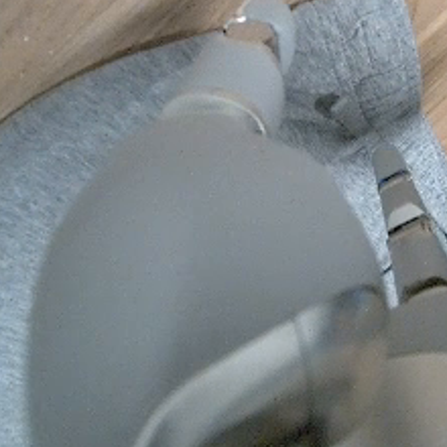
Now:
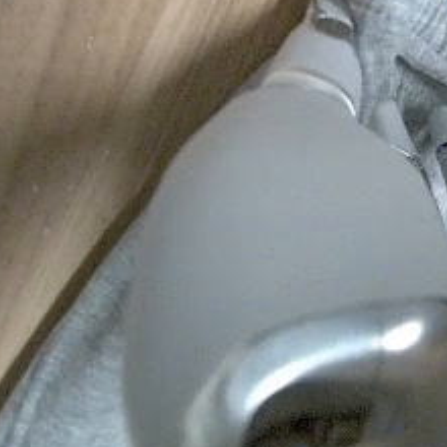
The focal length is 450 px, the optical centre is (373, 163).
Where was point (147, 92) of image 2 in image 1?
[131, 11]
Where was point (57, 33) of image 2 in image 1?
out of view
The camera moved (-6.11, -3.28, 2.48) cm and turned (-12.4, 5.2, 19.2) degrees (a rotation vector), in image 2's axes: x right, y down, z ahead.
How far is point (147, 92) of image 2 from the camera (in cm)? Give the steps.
In image 1: (131, 11)
Lens distortion: small, but non-square pixels can throw off triangulation
Depth ≈ 12.3 cm
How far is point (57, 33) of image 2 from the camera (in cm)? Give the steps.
In image 1: out of view, so can't triangulate
Depth ≈ 10.1 cm
